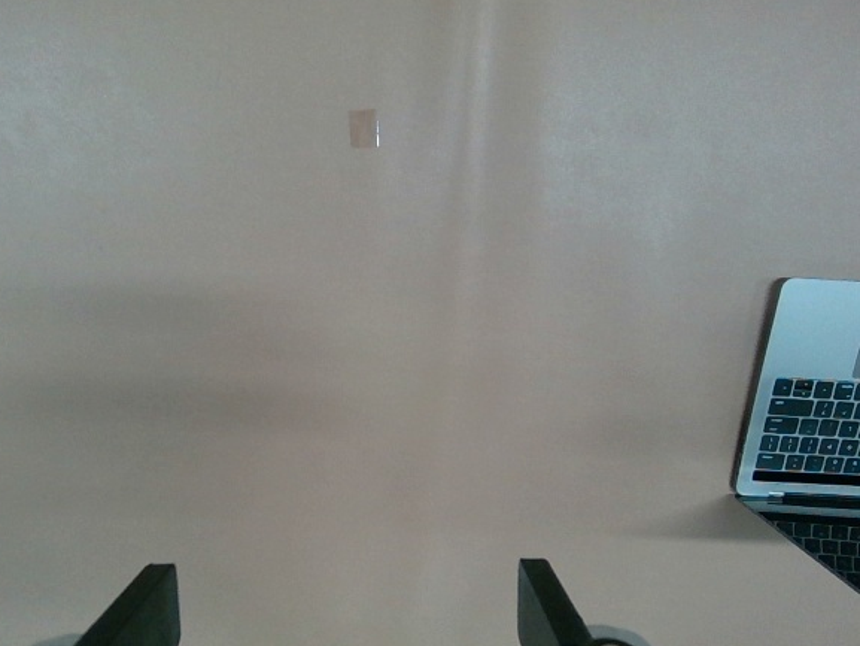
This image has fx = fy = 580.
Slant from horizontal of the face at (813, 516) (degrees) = 83
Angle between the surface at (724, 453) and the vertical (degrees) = 90
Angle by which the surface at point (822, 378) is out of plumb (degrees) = 90
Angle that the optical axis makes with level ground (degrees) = 78
